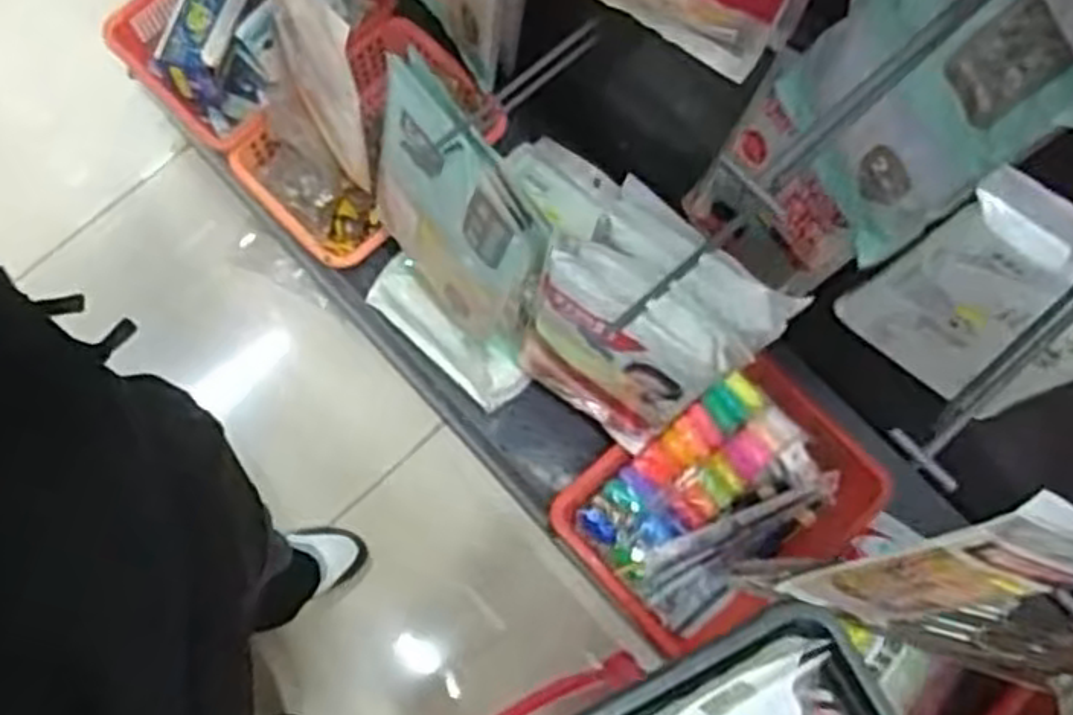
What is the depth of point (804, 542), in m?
1.10
